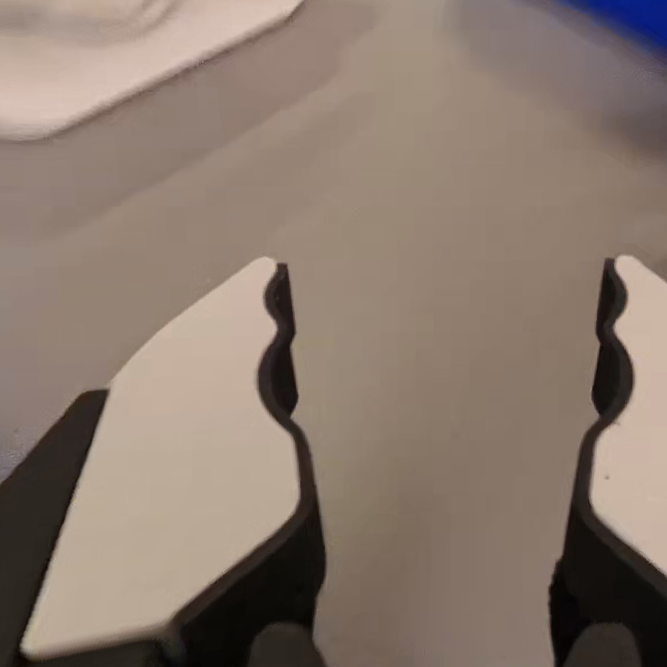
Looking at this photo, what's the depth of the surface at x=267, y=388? 94 mm
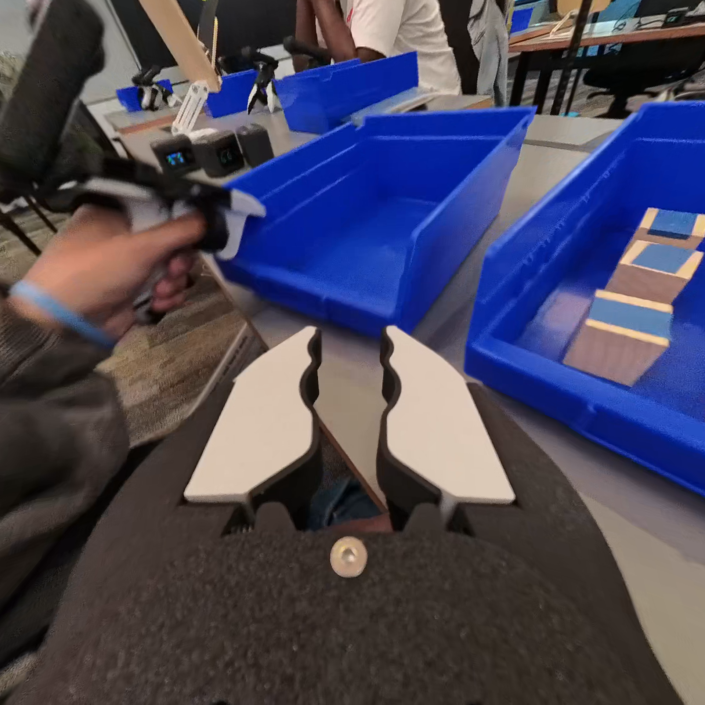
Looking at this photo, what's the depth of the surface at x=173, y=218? 236 mm
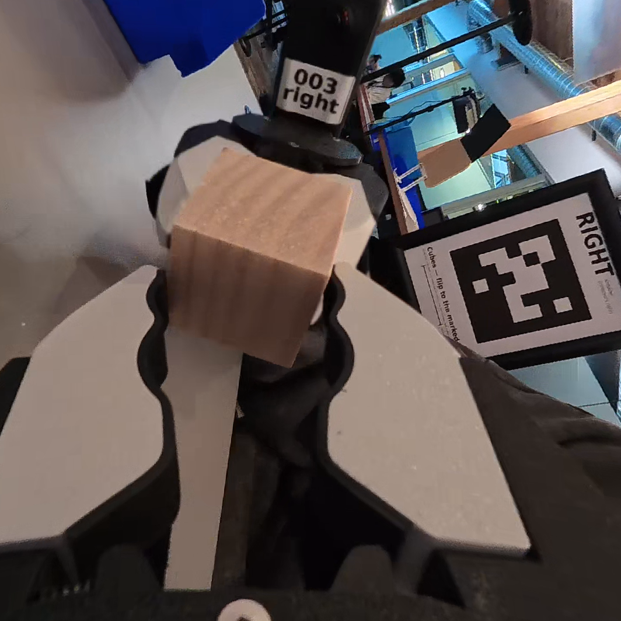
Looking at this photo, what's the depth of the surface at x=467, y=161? 2494 mm
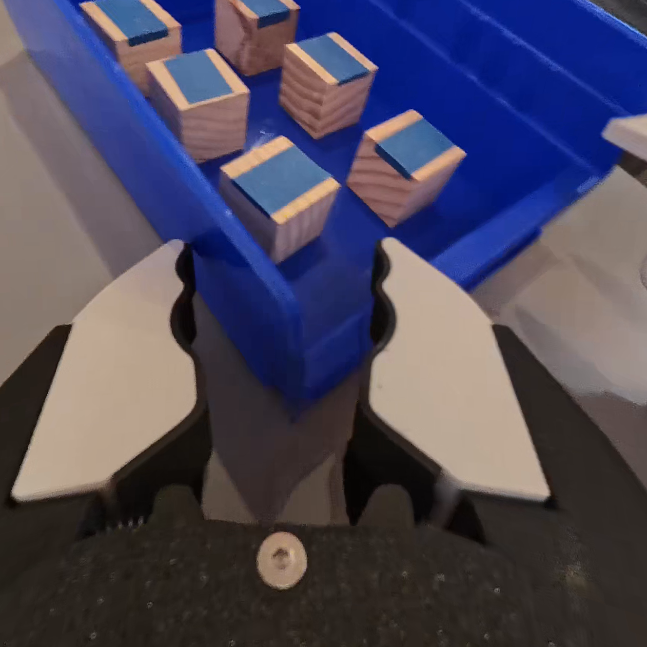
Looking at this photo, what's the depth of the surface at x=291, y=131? 244 mm
